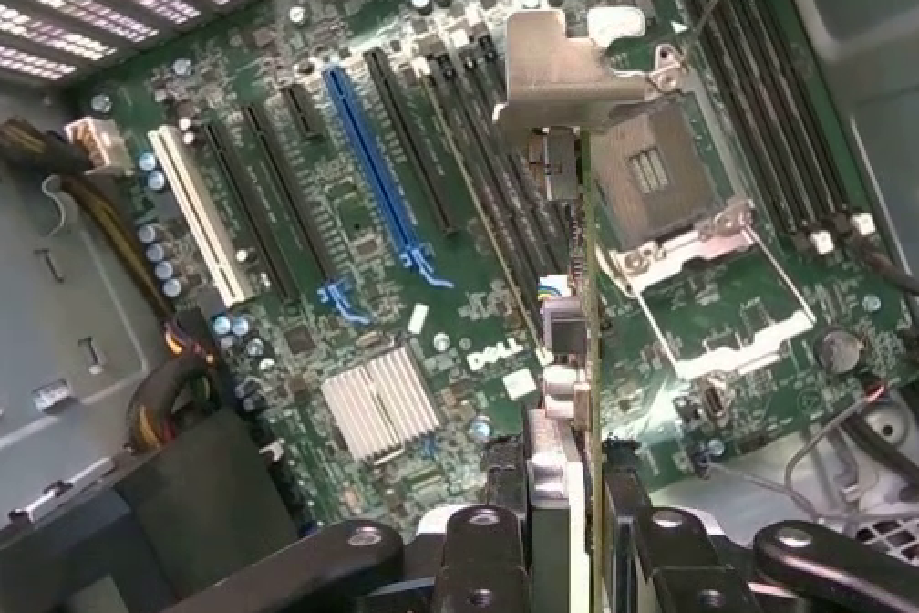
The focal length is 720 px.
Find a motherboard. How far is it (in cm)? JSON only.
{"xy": [332, 196], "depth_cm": 33.3}
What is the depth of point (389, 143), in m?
0.331
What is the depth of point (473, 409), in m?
0.341
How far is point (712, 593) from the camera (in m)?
0.085
